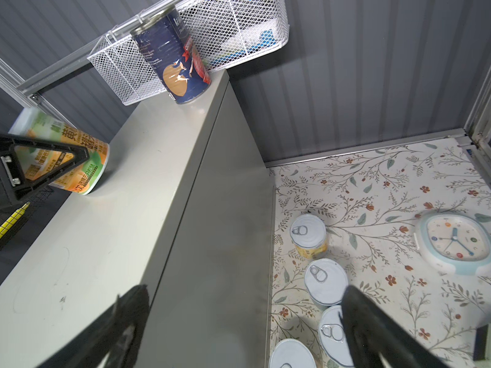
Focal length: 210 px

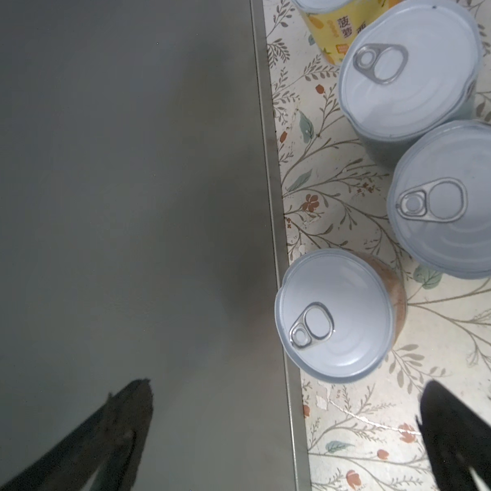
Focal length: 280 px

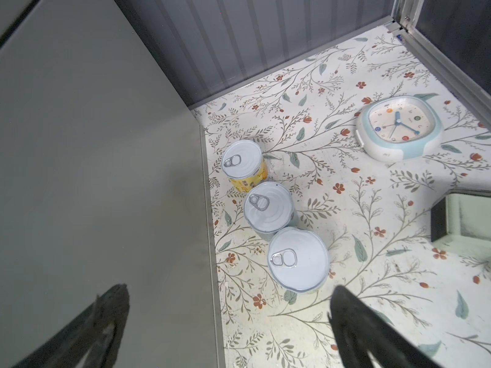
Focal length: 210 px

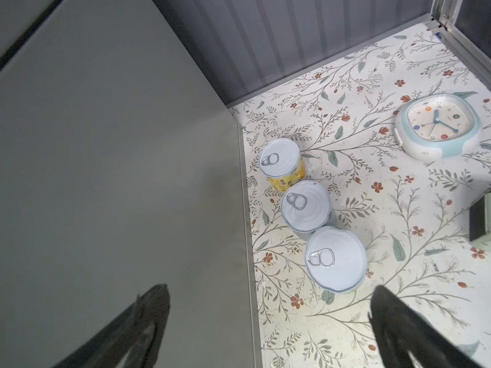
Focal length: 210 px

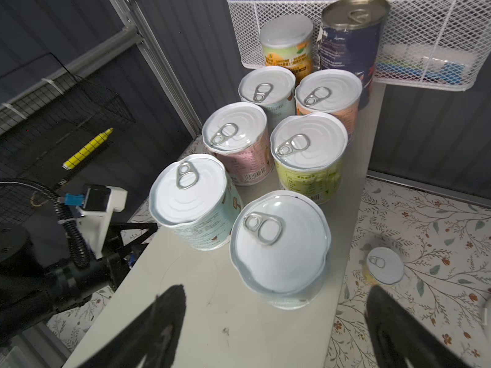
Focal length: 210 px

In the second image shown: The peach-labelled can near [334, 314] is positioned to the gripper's right.
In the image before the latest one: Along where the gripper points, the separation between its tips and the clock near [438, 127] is 0.247 m.
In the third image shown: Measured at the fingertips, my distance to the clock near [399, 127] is 0.364 m.
